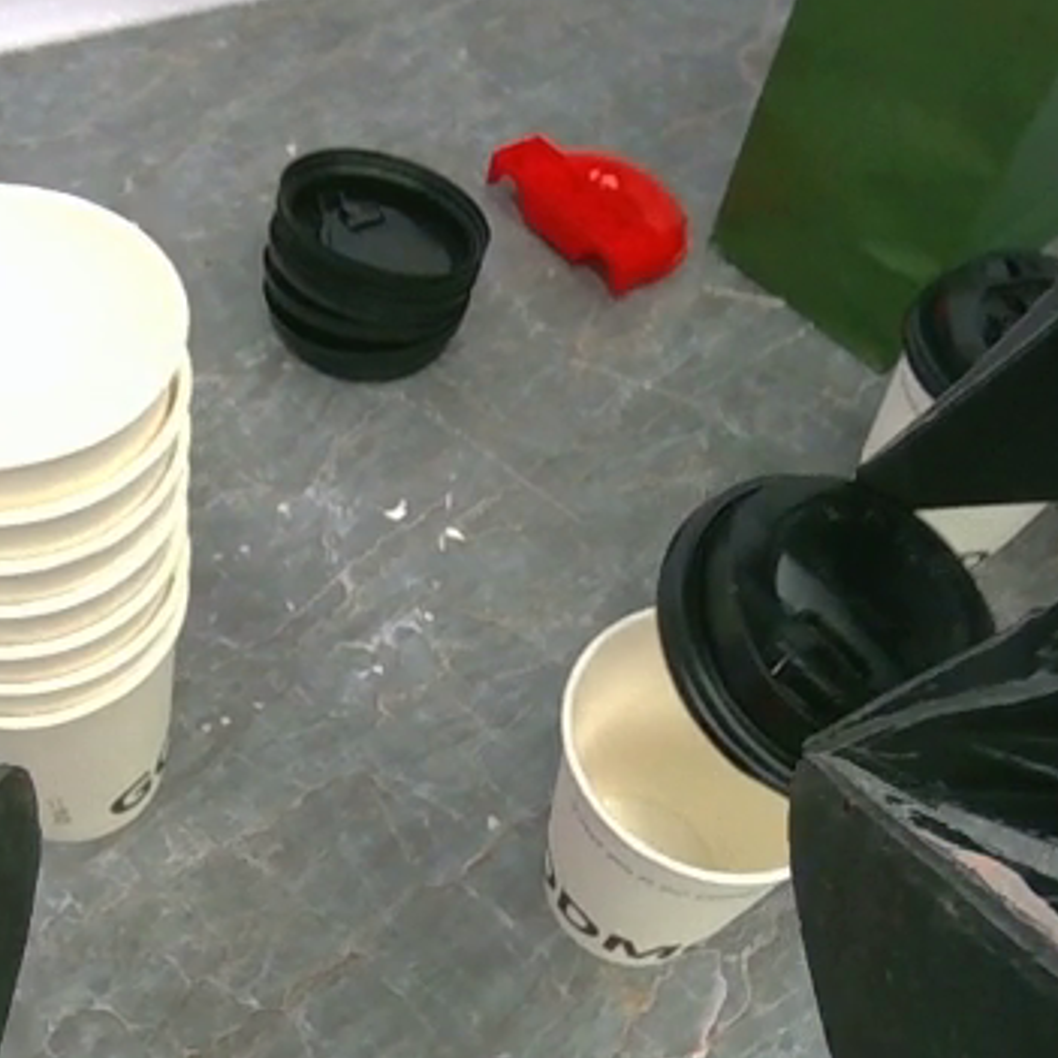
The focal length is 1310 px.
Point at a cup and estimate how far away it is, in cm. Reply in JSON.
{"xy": [682, 881], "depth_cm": 35.0}
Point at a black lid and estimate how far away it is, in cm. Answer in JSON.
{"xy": [984, 293], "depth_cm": 46.6}
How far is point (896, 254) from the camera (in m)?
0.566
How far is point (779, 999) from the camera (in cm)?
44.2
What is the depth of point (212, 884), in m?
0.443
